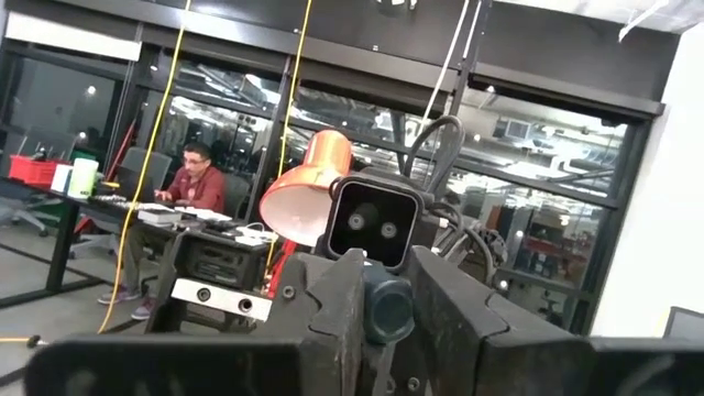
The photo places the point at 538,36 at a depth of 3.18 m.
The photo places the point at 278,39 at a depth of 3.26 m.
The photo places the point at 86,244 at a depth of 3.21 m.
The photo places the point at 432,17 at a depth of 3.21 m.
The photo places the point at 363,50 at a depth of 3.24 m.
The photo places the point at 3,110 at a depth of 3.54 m.
